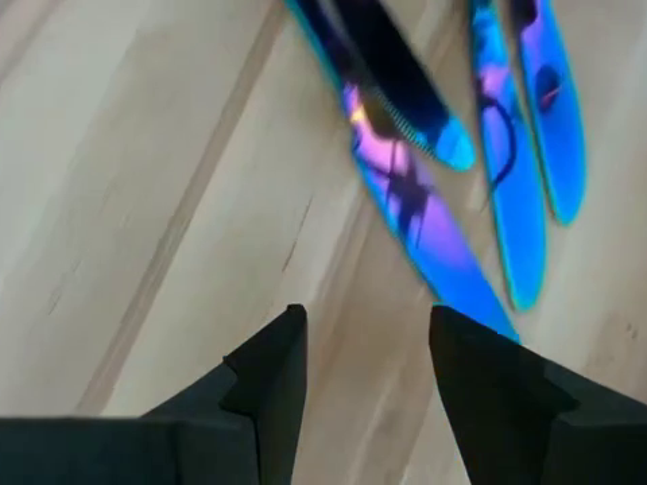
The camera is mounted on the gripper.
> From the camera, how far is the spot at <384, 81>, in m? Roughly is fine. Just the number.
0.16
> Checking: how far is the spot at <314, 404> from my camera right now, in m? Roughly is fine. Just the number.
0.15
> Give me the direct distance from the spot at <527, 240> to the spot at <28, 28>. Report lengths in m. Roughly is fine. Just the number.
0.19
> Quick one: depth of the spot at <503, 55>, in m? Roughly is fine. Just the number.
0.17
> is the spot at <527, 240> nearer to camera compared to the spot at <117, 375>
no
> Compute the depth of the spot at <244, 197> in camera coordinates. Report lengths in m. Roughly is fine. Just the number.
0.15
